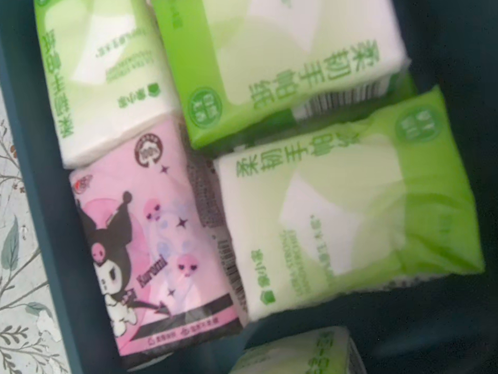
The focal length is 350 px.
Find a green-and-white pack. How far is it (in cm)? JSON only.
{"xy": [282, 38], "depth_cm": 10.8}
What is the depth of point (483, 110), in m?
0.114
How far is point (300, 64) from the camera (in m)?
0.107
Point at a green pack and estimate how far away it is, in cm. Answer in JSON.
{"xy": [352, 208], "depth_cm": 9.9}
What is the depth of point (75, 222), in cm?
13.3
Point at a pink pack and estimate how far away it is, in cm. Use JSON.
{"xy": [145, 193], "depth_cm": 11.8}
